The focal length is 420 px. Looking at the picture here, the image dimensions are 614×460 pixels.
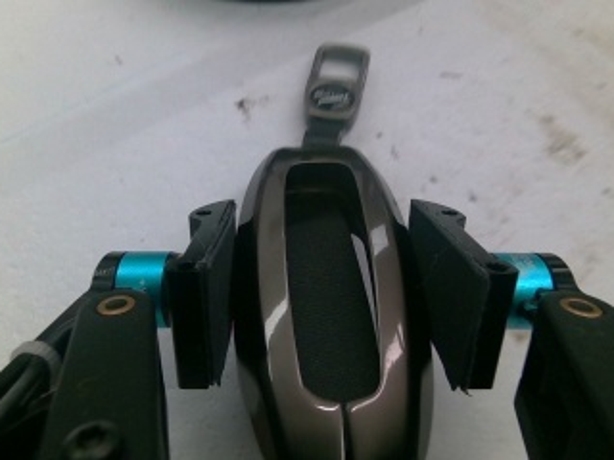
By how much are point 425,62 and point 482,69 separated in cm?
2.3

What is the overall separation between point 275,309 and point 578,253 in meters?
0.104

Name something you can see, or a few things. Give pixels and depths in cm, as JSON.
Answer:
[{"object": "glossy dark key fob", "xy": [330, 317], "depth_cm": 8.8}]

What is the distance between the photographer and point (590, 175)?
0.489 ft

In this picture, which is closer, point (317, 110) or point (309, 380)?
point (309, 380)

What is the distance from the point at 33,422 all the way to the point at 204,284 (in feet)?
0.106

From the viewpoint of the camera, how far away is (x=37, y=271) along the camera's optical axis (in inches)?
4.77

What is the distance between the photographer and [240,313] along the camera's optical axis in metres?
0.091

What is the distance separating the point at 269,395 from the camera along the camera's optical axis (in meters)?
0.078

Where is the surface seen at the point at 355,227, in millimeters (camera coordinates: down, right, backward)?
(-1, 12, -102)

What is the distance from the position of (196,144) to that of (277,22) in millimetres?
74

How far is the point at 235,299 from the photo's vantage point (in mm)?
93

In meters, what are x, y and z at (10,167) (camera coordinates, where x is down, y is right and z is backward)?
(-0.022, -0.104, -0.138)

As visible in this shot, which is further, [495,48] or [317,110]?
[495,48]

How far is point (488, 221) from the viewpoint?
138 millimetres

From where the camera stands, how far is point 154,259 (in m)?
0.079

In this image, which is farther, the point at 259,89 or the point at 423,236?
the point at 259,89

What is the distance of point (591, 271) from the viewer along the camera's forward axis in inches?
5.20
